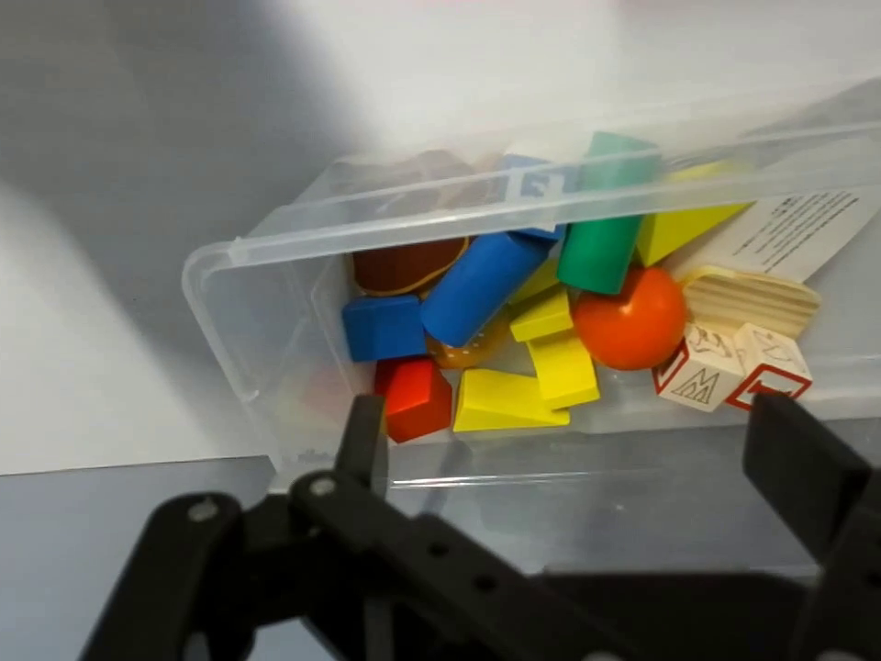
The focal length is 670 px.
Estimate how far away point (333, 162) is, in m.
0.317
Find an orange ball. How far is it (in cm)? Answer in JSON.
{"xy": [629, 317], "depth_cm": 30.2}
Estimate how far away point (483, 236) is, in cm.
28.6
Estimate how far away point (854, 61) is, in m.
0.272
